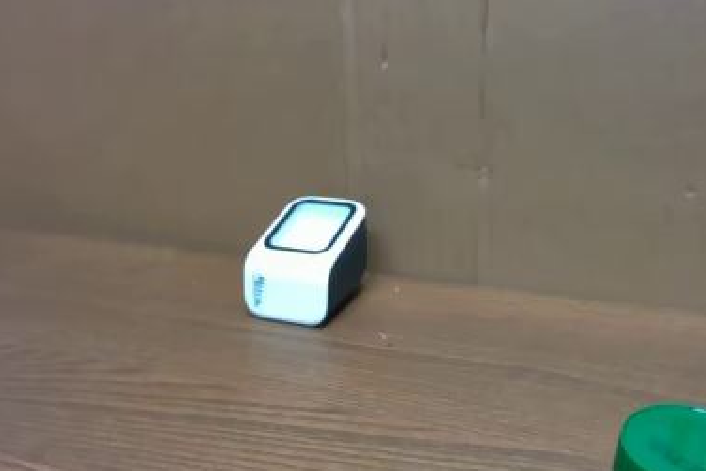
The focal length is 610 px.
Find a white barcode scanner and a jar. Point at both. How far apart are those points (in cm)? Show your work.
White barcode scanner: at (307, 259), depth ≈ 55.0 cm
Jar: at (691, 458), depth ≈ 26.2 cm
Gap in the image plane ≈ 23.9 cm
Depth gap = 55.0 − 26.2 = 28.8 cm
Distance = √(gap in the image plane² + depth gap²) = √(23.9² + 28.8²) = 37.4 cm
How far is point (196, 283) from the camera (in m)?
0.663
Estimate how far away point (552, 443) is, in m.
0.402
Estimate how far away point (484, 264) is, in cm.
63.9
